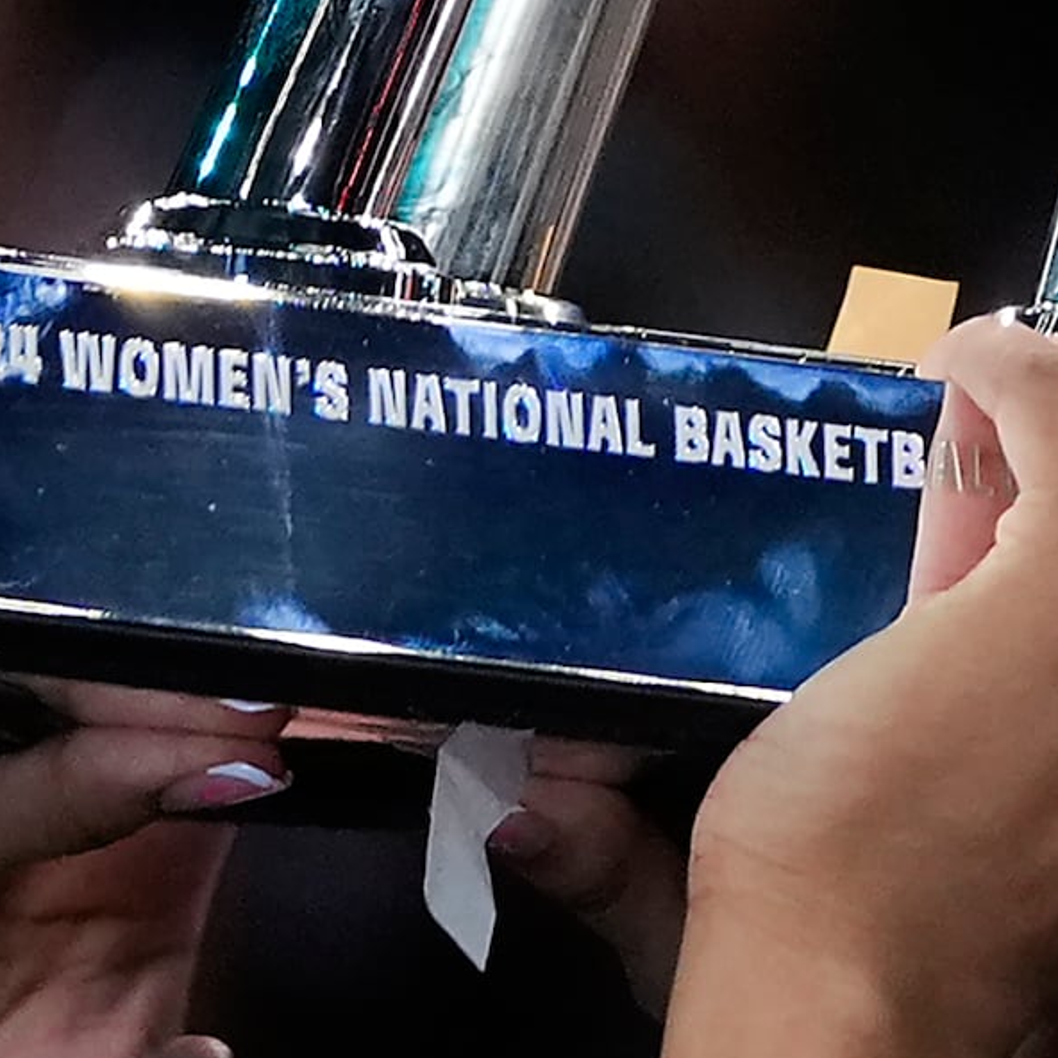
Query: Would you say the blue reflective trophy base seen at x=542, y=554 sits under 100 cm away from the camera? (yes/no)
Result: yes
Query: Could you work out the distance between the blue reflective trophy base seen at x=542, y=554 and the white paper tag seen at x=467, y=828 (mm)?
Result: 75 mm
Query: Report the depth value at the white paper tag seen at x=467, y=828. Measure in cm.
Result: 66.1 cm
